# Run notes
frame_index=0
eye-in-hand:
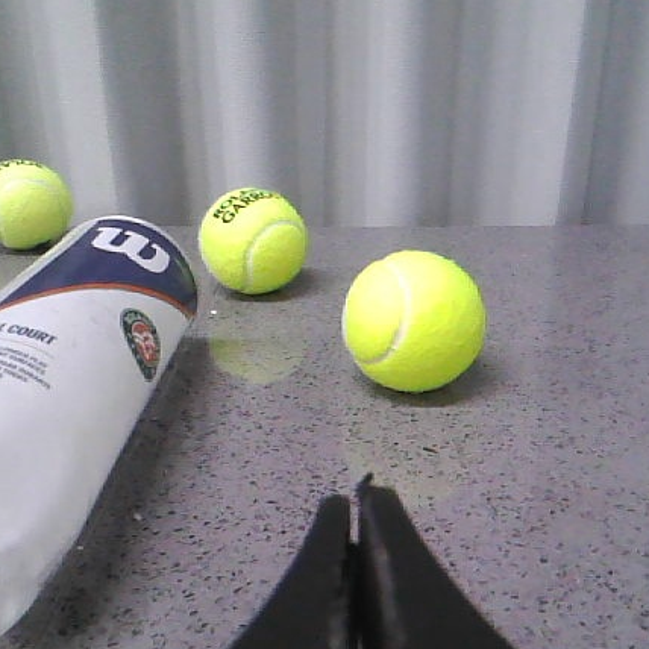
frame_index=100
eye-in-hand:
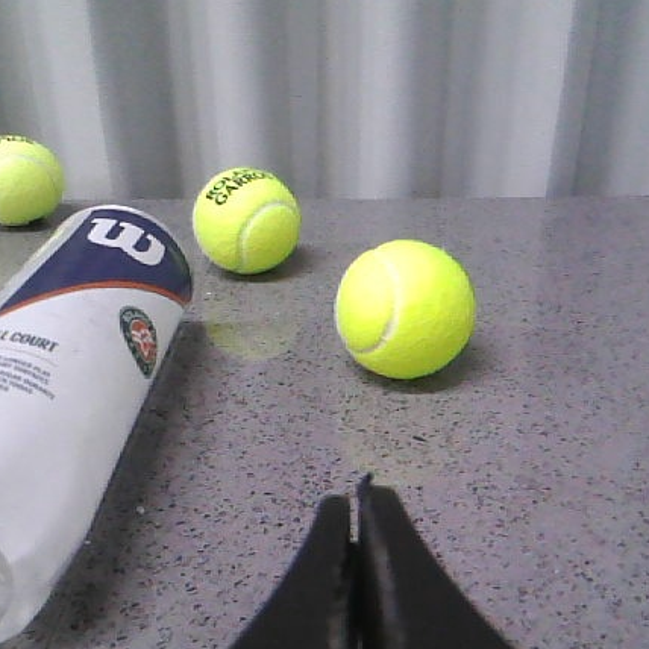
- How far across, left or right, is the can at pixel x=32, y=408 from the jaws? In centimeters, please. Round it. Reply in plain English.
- The arm's lateral step to align the jaws with the can at pixel x=32, y=408 is 10 cm to the left.
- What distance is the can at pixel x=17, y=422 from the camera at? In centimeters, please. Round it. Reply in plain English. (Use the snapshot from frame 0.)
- Along the camera's viewing axis, the can at pixel x=17, y=422 is 21 cm out.
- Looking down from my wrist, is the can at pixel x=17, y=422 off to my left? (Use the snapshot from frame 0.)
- yes
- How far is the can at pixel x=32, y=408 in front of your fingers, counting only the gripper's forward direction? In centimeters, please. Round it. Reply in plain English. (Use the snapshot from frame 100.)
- The approach-axis offset between the TCP and the can at pixel x=32, y=408 is 11 cm.
